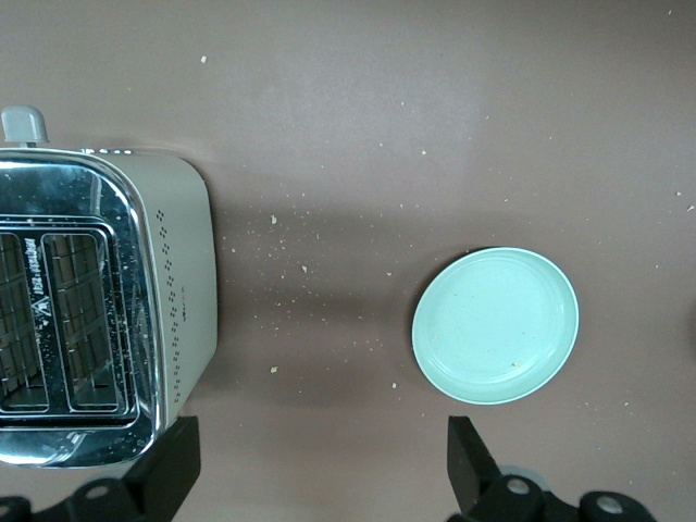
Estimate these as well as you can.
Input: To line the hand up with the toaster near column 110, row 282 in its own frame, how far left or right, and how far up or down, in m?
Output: Left by 0.160 meters, up by 0.039 meters.
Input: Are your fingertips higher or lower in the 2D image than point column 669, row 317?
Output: Lower.
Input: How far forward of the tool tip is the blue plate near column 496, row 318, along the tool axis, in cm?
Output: Around 34.4 centimeters.
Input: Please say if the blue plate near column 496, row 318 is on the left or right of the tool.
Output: Right.
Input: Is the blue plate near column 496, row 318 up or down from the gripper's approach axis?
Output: Down.
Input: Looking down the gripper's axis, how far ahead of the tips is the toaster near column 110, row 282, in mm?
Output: Around 134 millimeters.
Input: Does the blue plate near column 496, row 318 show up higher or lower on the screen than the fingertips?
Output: Higher.
